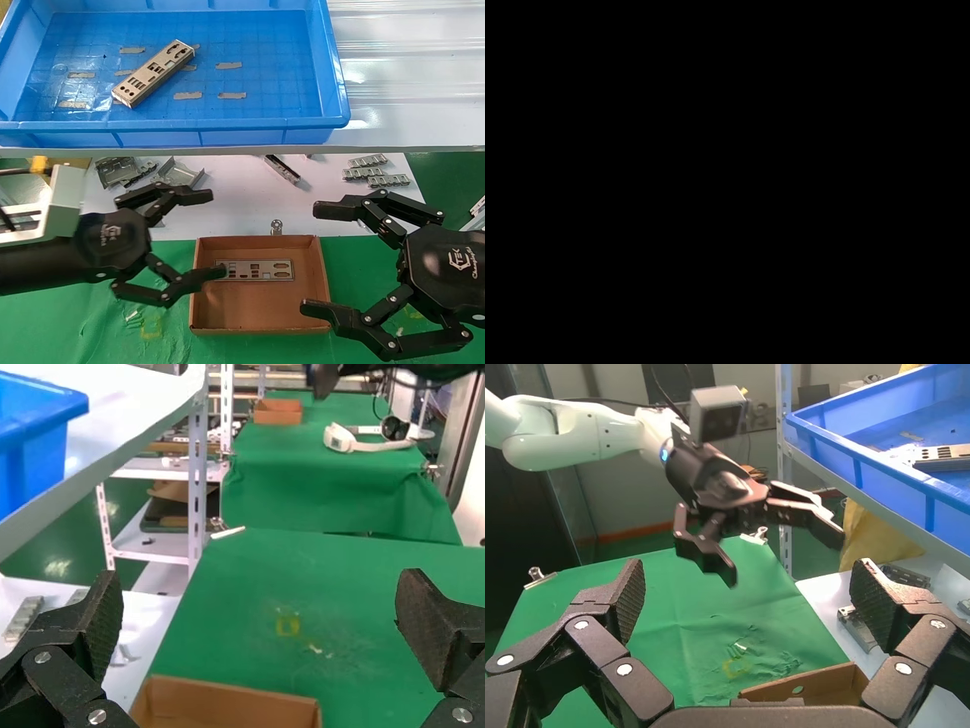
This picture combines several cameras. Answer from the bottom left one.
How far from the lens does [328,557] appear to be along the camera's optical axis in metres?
0.757

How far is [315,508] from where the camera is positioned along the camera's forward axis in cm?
132.9

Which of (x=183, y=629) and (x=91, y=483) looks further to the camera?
(x=183, y=629)

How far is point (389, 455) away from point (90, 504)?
198.2 cm

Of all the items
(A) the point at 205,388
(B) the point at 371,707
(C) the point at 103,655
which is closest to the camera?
(C) the point at 103,655

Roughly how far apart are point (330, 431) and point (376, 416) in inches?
17.57

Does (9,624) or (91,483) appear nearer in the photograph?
(91,483)

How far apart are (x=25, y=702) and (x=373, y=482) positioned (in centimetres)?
127.8

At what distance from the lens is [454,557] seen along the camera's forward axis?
0.766 m

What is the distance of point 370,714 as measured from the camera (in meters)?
0.472

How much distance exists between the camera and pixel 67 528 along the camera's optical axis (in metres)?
2.432

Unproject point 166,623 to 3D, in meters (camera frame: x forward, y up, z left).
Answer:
(0.750, -0.136, 0.133)

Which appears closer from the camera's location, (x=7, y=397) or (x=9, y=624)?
(x=7, y=397)

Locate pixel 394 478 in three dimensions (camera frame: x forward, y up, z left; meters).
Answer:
(1.268, 0.194, -0.440)

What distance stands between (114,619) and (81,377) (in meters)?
0.555

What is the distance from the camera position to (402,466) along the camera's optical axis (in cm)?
125.4

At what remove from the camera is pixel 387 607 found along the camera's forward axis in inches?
25.19

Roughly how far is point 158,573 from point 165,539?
390 millimetres

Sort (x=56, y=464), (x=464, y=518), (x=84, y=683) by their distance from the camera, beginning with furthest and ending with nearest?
(x=464, y=518) → (x=56, y=464) → (x=84, y=683)

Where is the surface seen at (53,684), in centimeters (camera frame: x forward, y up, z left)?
(9.6, -3.2, 4.3)

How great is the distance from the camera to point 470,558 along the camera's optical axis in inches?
30.22

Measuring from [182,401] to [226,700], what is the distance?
14.52 inches

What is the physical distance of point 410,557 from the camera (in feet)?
2.496
